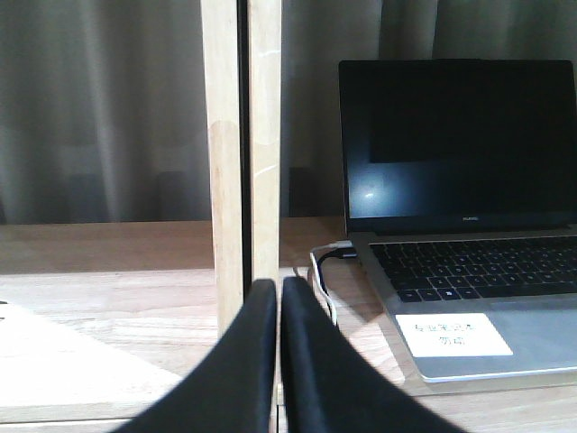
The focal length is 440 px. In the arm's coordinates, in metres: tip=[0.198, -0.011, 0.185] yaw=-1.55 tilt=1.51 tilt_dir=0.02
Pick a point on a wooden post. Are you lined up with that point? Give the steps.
Wooden post: pixel (265, 135)
Going straight down, the gripper lands at: (277, 307)
Gap right in the picture: about -0.005 m
Gap up in the picture: about 0.155 m
Picture right, in the arm's axes = (cos(yaw), sin(yaw)) = (cos(-1.55), sin(-1.55)) = (0.021, -1.000)
Picture up, in the arm's axes = (-sin(yaw), cos(yaw)) = (1.000, 0.021)
Move = gap right * picture right + gap up * picture up = -0.005 * (0.021, -1.000) + 0.155 * (1.000, 0.021) = (0.155, 0.008) m
Goal = tip + move = (0.198, -0.011) + (0.155, 0.008) = (0.353, -0.003) m
Distance to move = sqrt(0.155^2 + 0.008^2) = 0.155 m
Lined up (within 0.02 m)? 0.155 >= 0.02, so no
